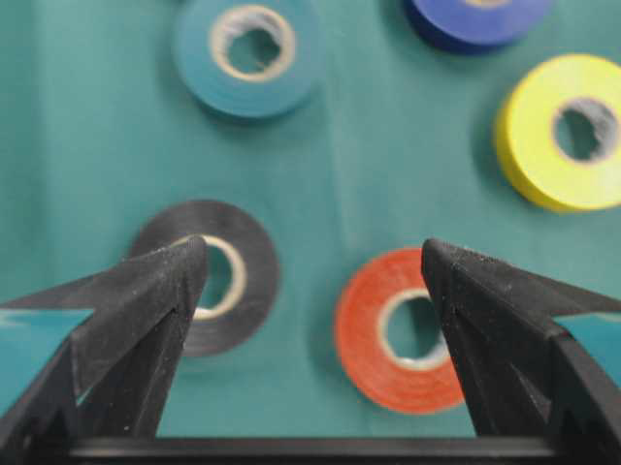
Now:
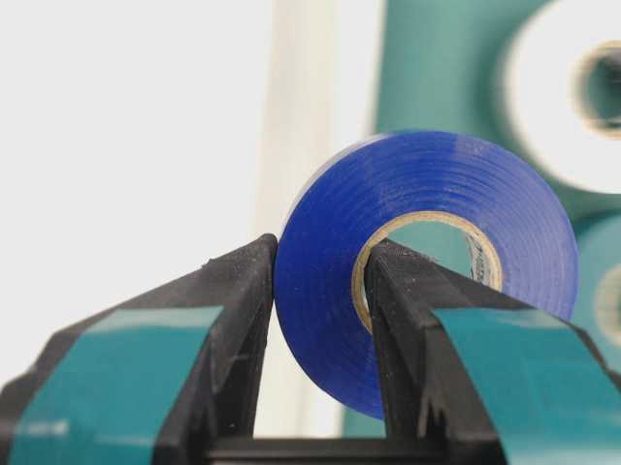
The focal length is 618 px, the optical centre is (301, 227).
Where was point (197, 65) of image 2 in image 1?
out of view
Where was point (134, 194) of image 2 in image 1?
out of view
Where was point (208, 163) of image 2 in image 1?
out of view
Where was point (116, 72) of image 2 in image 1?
out of view
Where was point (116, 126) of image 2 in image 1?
out of view
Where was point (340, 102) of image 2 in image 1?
out of view
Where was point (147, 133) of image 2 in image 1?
out of view
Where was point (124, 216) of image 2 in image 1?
out of view
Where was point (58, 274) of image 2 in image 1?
out of view
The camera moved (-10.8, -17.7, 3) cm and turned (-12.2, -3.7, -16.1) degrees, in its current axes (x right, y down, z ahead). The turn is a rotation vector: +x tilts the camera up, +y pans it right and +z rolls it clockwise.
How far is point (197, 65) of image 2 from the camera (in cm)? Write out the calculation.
Same point in image 1: out of view, so can't triangulate
Depth ≈ 23.9 cm
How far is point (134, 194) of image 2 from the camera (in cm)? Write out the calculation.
Same point in image 1: out of view, so can't triangulate
Depth ≈ 24.5 cm
